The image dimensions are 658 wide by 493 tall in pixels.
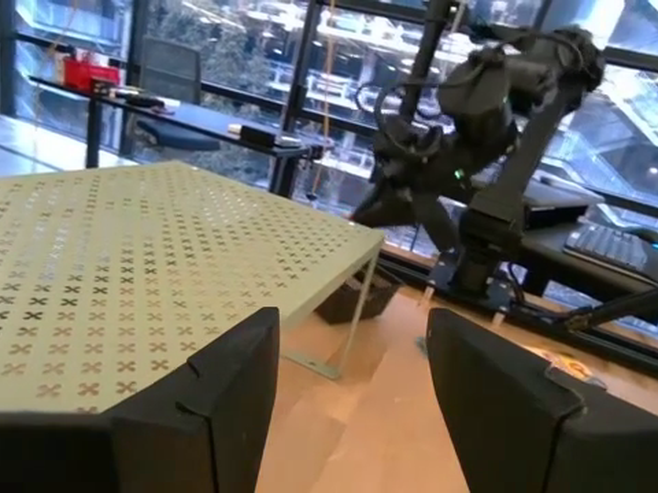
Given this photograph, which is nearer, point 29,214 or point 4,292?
point 4,292

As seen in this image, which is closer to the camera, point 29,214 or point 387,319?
point 29,214

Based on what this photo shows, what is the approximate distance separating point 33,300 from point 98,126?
288.0cm

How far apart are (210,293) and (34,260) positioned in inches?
3.32

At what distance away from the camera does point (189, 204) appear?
335 millimetres

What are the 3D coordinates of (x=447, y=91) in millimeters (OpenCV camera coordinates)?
(115, -151, 437)

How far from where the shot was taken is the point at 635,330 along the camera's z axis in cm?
76.1

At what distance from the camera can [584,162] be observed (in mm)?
2953

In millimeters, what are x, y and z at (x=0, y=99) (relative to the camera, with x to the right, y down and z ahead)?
(-3002, -1346, 3904)

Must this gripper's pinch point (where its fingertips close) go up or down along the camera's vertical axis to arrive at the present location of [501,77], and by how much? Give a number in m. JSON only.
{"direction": "up", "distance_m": 0.181}

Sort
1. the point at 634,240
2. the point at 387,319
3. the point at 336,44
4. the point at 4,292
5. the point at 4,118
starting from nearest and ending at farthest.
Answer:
the point at 4,292, the point at 387,319, the point at 634,240, the point at 336,44, the point at 4,118

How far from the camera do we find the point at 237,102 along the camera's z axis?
349.7cm

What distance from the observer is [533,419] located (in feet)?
0.212

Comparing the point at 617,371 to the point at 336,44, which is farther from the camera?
the point at 336,44

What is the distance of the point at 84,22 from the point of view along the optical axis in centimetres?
364.1

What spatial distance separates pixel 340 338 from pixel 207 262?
0.941 feet

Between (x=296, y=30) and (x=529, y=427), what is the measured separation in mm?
3623

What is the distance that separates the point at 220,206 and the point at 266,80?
3326mm

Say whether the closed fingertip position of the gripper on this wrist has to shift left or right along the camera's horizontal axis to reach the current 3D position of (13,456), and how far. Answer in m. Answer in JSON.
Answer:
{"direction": "left", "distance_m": 0.031}

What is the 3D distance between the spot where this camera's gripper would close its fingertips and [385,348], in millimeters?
421

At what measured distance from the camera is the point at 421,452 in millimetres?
371

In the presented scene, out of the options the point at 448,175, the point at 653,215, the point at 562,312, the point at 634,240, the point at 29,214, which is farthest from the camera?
the point at 653,215

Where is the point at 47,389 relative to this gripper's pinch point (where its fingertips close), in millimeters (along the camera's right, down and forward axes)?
(-95, 25, 25)

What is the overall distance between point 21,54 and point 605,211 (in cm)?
483.3

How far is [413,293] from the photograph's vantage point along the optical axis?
2.273 feet

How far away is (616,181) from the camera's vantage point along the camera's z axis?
9.619 ft

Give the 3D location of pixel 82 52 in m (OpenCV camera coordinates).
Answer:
(-1.286, -1.012, 2.254)
